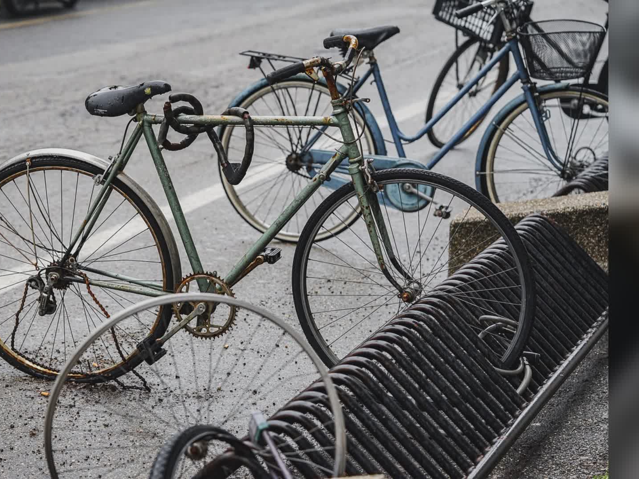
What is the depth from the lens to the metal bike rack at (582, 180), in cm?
477.0
